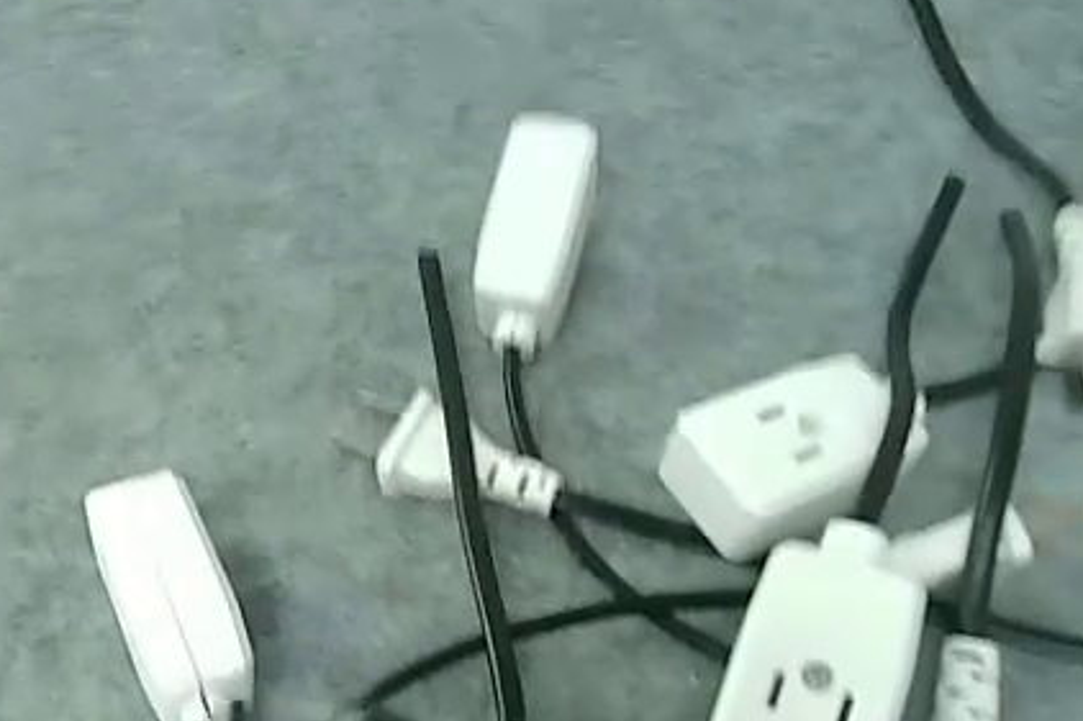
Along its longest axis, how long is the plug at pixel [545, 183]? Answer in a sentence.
At its longest, the plug at pixel [545, 183] measures roughly 60 mm.
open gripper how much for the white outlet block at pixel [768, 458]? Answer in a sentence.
The estimated width of the white outlet block at pixel [768, 458] is 46 mm.
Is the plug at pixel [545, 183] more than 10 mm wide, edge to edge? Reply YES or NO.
YES.
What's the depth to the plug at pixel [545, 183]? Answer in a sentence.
Looking through the camera, the plug at pixel [545, 183] is about 279 mm away.
